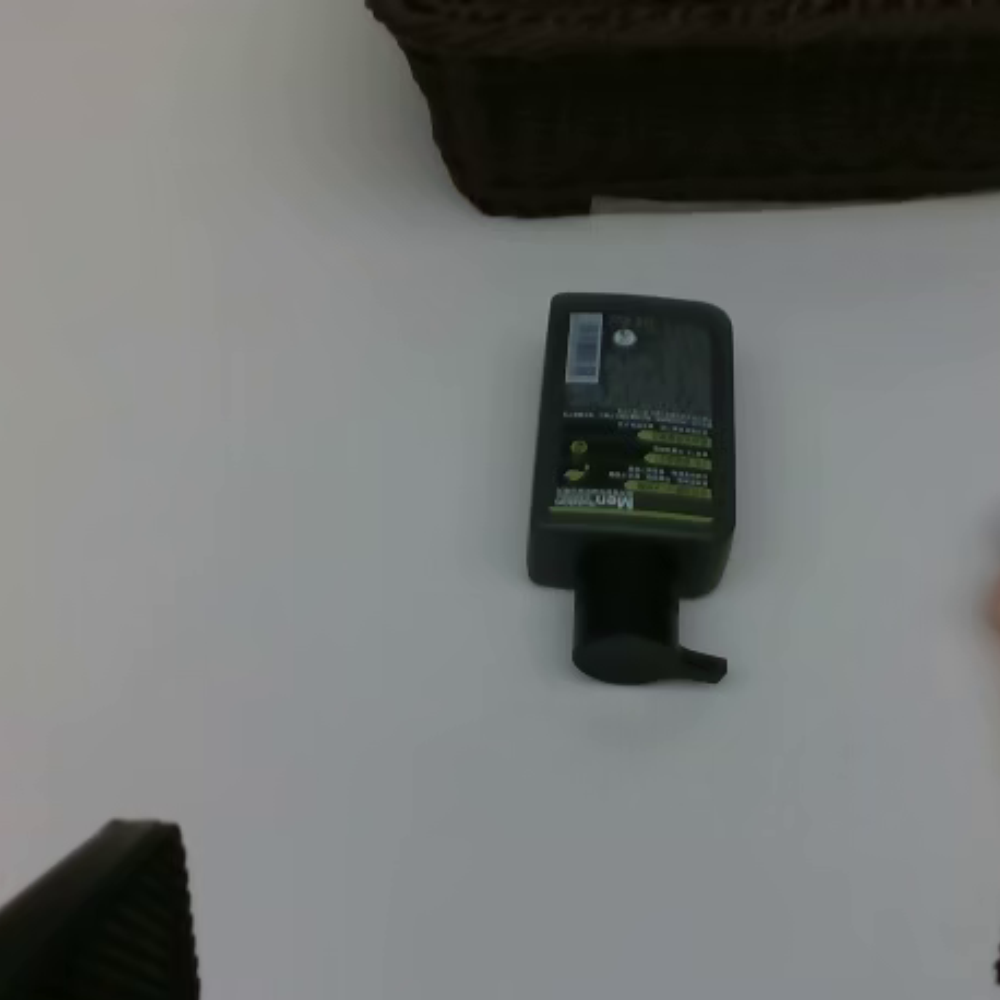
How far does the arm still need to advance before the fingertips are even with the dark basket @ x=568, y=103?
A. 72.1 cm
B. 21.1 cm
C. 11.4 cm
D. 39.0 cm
D
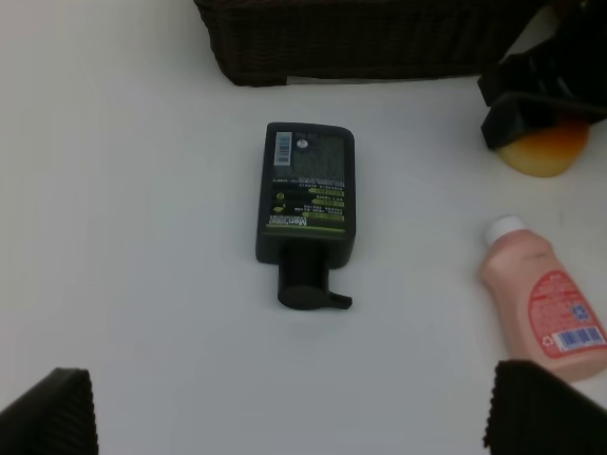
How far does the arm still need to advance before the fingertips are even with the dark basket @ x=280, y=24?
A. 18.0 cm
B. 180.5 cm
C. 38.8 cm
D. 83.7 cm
C
